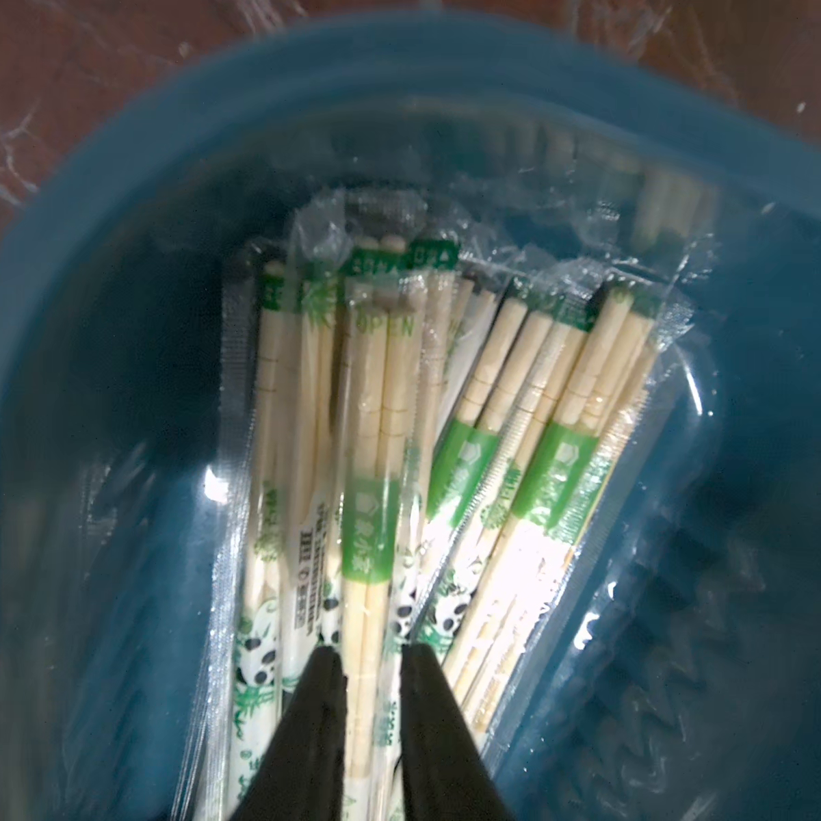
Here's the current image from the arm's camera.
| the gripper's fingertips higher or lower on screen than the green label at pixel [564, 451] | Lower. |
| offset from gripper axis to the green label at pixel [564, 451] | 5.0cm right, 2.4cm up. |
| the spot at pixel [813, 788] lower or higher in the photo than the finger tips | Lower. |
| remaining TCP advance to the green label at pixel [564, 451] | 4.1cm. |
